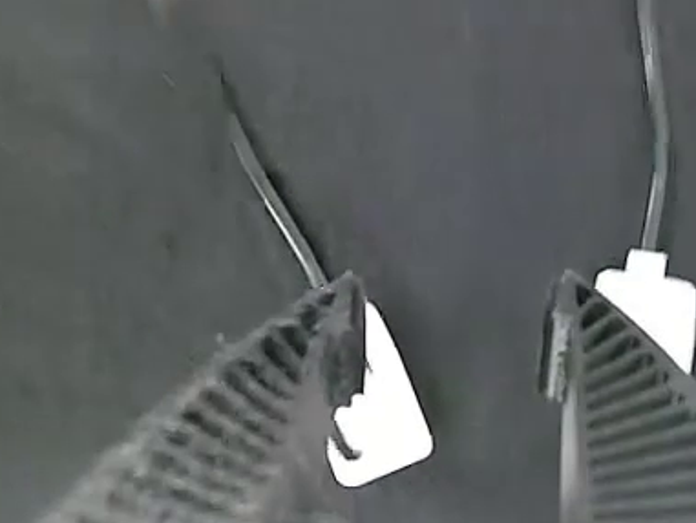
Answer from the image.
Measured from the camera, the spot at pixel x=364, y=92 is 27cm away.
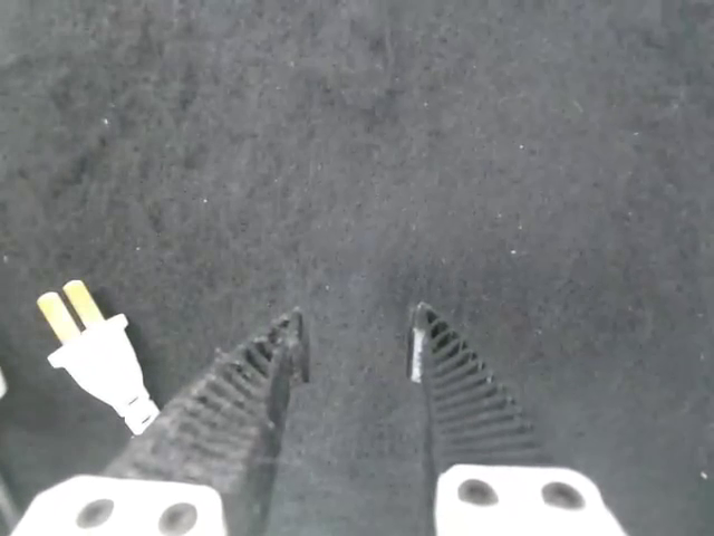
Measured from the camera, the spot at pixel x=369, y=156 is 16cm away.
